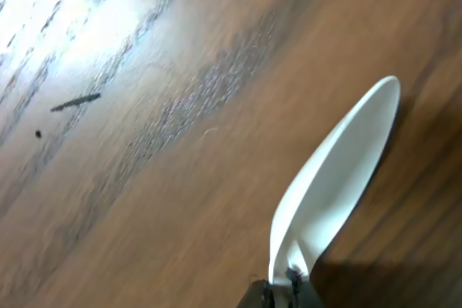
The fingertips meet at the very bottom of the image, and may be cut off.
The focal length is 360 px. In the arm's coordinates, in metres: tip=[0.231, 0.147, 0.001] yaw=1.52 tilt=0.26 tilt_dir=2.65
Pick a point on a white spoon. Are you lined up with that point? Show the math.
White spoon: at (335, 191)
Going straight down, the gripper lands at: (267, 270)
Offset right in the picture ≈ 0.019 m
Offset up in the picture ≈ 0.027 m
Picture right, in the arm's axes = (cos(yaw), sin(yaw)) = (cos(1.52), sin(1.52)) = (0.051, 0.999)
Picture up, in the arm's axes = (-sin(yaw), cos(yaw)) = (-0.999, 0.051)
Move = offset right × picture right + offset up × picture up = 0.019 × (0.051, 0.999) + 0.027 × (-0.999, 0.051) = (-0.026, 0.020) m
Goal = tip + move = (0.231, 0.147) + (-0.026, 0.020) = (0.205, 0.167) m
Distance to move = √((-0.026)² + 0.020²) = 0.033 m
Lined up (within 0.02 m)? 0.033 ≥ 0.02, so no
